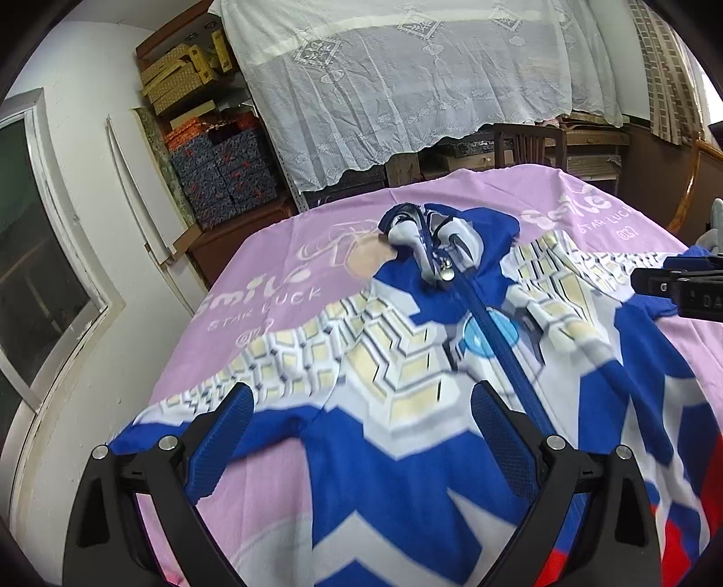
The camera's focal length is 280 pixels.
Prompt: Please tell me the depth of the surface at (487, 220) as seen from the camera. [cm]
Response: approximately 37.7 cm

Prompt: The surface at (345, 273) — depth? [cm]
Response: approximately 39.3 cm

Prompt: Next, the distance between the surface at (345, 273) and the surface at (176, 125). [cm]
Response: approximately 144.5 cm

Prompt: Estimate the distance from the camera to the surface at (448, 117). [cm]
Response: approximately 93.1 cm

